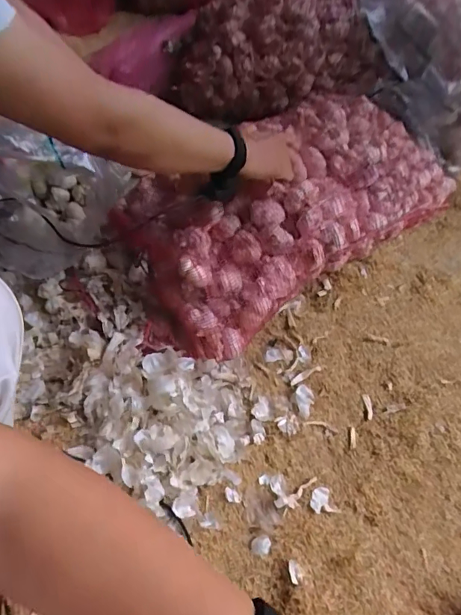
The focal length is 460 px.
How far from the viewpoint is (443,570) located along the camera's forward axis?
0.662 m

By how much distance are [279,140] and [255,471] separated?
53.6 centimetres

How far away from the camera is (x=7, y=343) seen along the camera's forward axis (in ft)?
1.325

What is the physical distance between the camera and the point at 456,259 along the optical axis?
105.3cm

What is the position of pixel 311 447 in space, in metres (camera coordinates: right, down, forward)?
(0.123, 0.221, 0.750)

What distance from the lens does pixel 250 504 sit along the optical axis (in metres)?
0.678

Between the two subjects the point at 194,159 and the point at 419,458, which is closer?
the point at 194,159

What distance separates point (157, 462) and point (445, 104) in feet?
3.322

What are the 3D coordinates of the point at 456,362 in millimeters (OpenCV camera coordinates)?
(387, 97, 865)

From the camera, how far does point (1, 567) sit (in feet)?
0.739

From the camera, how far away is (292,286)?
82.9cm

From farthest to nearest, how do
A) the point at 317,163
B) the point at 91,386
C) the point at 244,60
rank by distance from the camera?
the point at 244,60 > the point at 317,163 > the point at 91,386

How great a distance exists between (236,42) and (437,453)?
1.109 meters

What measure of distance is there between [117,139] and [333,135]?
1.793 feet

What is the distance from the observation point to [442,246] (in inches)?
42.43

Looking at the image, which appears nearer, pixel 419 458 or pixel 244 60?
pixel 419 458

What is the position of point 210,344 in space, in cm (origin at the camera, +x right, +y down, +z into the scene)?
(-3.6, 6.1, 77.1)

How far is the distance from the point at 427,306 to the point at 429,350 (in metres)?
0.111

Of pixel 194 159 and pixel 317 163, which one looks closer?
pixel 194 159

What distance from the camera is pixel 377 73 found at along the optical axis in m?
1.183

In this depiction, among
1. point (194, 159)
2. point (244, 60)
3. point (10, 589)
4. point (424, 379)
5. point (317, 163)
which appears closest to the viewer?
point (10, 589)

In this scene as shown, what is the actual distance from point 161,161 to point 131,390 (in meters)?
0.353

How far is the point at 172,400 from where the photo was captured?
0.716 m
